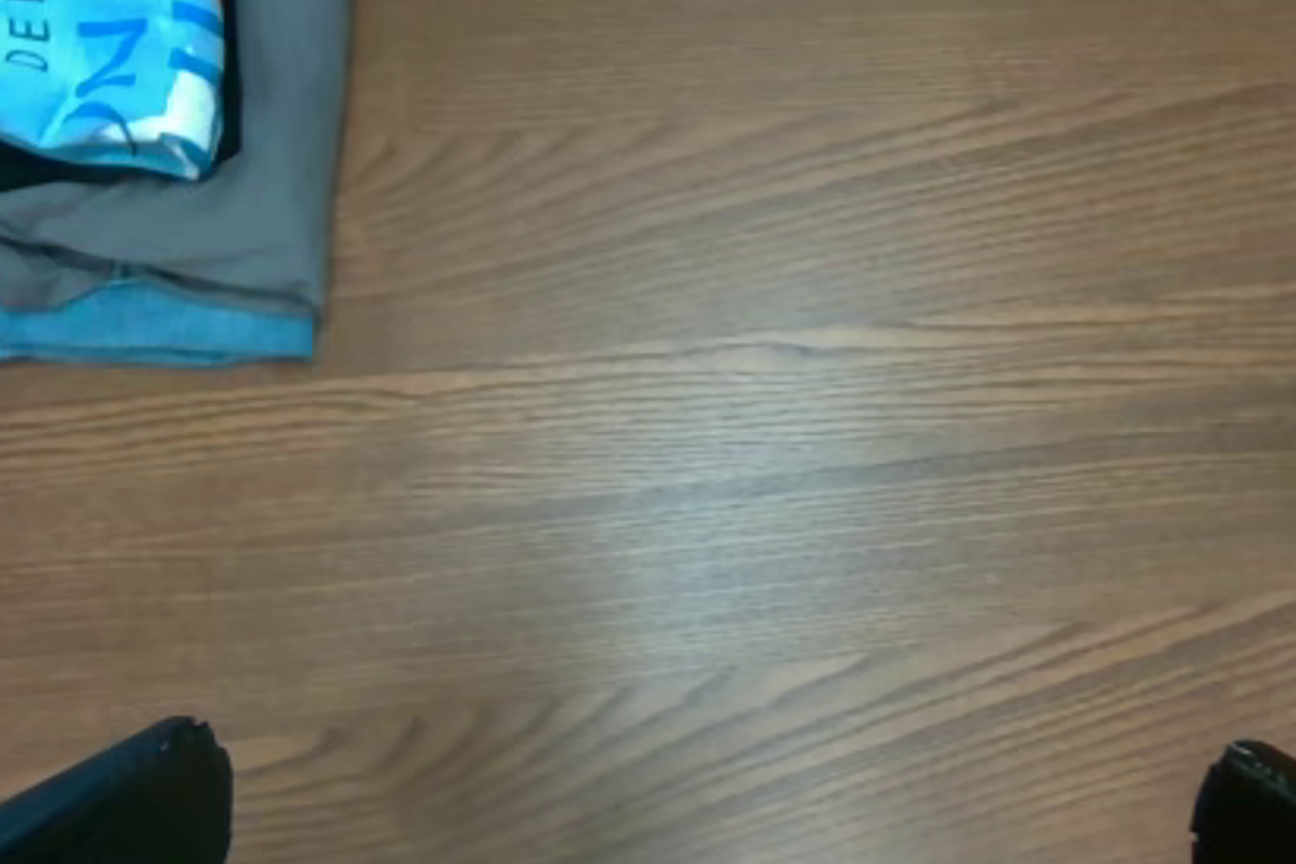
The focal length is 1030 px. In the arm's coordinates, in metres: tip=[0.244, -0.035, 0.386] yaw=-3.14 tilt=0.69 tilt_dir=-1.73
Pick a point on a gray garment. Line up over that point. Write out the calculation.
Gray garment: pixel (222, 238)
Going straight down, the gripper lands at: (601, 670)
Error right in the picture ≈ -0.173 m
Error up in the picture ≈ 0.182 m
Picture right, in the arm's axes = (cos(yaw), sin(yaw)) = (cos(-3.14), sin(-3.14)) = (-1.000, -0.002)
Picture up, in the arm's axes = (-sin(yaw), cos(yaw)) = (0.002, -1.000)
Move = error right * picture right + error up * picture up = -0.173 * (-1.000, -0.002) + 0.182 * (0.002, -1.000) = (0.173, -0.182) m
Goal = tip + move = (0.244, -0.035) + (0.173, -0.182) = (0.417, -0.217) m
Length of the move = sqrt(0.173^2 + (-0.182)^2) = 0.251 m
Lined up already (within 0.02 m)? 0.251 >= 0.02, so no
